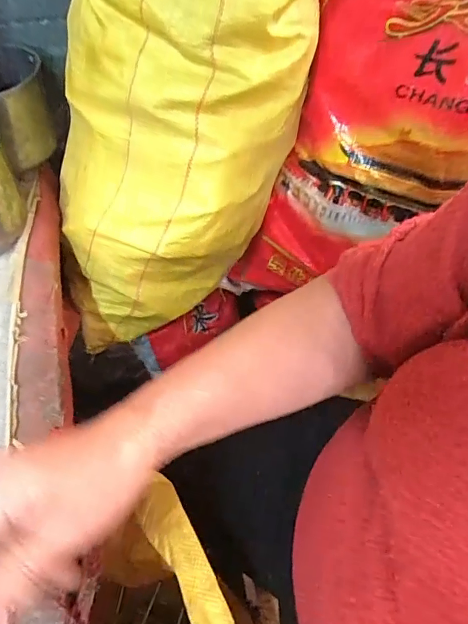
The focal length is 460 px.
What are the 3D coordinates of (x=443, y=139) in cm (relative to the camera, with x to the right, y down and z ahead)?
(18.2, -15.3, 43.0)

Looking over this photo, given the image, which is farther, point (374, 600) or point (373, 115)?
point (373, 115)

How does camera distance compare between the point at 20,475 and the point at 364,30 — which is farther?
the point at 364,30

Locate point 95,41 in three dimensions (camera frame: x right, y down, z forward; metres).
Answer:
(-0.124, -0.235, 0.395)

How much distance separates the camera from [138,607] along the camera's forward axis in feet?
1.870

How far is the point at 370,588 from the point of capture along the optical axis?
0.246 metres

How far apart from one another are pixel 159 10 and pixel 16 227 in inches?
9.02

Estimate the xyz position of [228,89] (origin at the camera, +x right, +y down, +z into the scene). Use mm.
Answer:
(-8, -190, 399)

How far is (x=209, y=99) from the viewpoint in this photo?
0.401 metres

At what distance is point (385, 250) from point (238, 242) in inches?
9.57

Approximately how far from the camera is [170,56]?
1.276 ft

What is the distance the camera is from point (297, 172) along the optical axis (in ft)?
1.775

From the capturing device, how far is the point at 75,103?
1.450 ft

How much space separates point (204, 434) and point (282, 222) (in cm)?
33.6

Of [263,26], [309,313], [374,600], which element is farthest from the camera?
[263,26]

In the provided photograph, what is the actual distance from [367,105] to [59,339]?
35.6 centimetres

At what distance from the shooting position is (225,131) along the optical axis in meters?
0.425

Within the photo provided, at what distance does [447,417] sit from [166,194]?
33.9cm

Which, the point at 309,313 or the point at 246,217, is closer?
the point at 309,313

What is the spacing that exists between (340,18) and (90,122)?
0.872 ft

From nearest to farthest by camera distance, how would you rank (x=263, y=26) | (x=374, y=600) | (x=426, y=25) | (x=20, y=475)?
(x=20, y=475) < (x=374, y=600) < (x=263, y=26) < (x=426, y=25)

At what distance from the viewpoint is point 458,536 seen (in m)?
0.198

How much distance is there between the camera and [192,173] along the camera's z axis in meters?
0.437
